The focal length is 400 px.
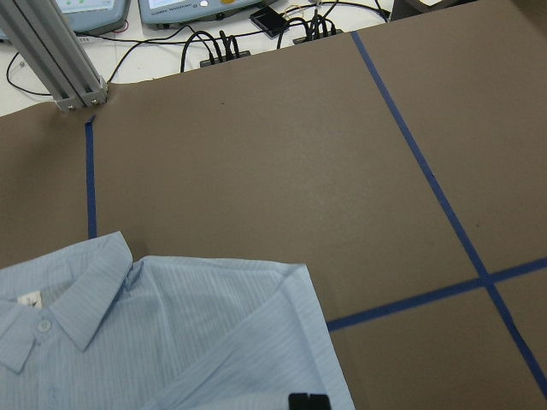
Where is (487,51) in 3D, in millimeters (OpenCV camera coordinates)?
(299, -214, 554)

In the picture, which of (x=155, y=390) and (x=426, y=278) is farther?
(x=426, y=278)

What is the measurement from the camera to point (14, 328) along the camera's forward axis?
0.41 meters

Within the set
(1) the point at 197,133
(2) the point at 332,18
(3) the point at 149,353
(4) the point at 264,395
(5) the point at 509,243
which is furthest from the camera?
(2) the point at 332,18

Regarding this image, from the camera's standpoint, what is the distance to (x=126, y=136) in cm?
52.9

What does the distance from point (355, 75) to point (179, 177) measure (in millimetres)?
281

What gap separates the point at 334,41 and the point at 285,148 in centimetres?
20.7

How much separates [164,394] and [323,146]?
0.33 metres

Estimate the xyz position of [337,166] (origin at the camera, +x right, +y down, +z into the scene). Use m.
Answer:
(0.076, -0.046, 0.481)

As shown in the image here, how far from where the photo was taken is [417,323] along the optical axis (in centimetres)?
38.5

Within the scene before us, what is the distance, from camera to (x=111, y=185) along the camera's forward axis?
49.3 cm

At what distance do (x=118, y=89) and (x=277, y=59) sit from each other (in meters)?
0.23

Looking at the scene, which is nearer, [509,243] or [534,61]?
[509,243]

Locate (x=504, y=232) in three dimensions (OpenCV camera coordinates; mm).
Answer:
(247, 31, 423)

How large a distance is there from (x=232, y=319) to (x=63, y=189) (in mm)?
277

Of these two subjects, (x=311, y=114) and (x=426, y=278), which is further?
(x=311, y=114)

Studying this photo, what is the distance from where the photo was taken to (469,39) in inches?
22.35

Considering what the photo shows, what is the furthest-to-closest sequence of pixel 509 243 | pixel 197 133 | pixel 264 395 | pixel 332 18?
pixel 332 18 > pixel 197 133 > pixel 509 243 > pixel 264 395

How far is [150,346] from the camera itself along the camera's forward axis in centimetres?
39.1

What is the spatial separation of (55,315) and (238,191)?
23.6 cm

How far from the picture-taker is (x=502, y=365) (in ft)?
1.18

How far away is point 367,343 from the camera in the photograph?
14.97 inches

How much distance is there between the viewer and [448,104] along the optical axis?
0.51 m
